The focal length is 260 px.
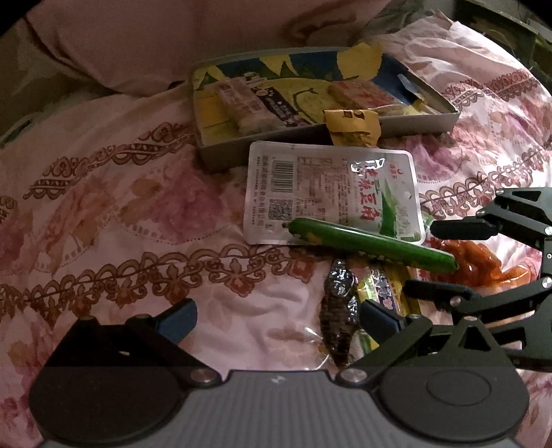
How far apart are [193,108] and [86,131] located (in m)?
0.183

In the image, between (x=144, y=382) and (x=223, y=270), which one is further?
(x=223, y=270)

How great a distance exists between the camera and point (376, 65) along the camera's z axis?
0.378 m

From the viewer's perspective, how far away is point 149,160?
0.255 metres

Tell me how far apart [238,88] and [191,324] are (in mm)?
286

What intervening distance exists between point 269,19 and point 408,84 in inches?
14.38

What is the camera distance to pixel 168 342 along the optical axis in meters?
0.079

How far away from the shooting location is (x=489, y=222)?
15.4 cm

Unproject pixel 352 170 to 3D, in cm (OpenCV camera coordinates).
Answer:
(6.8, -6.4, 22.4)

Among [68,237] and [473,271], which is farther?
[68,237]

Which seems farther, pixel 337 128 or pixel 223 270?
pixel 337 128

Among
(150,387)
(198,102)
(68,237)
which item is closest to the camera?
(150,387)

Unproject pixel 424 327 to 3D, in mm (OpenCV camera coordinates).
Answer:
(57, 35, 84)

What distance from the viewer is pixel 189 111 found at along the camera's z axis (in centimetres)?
29.7

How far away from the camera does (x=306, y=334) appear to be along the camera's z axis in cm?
16.6

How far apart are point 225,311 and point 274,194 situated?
109mm

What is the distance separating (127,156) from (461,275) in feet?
1.214

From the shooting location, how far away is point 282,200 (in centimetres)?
22.3

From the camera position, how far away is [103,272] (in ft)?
0.616

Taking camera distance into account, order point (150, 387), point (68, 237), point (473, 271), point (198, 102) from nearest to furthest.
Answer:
point (150, 387), point (473, 271), point (68, 237), point (198, 102)

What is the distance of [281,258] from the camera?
201 mm

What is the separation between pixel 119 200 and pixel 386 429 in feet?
0.902

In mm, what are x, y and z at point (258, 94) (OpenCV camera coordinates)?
(-29, -201, 314)
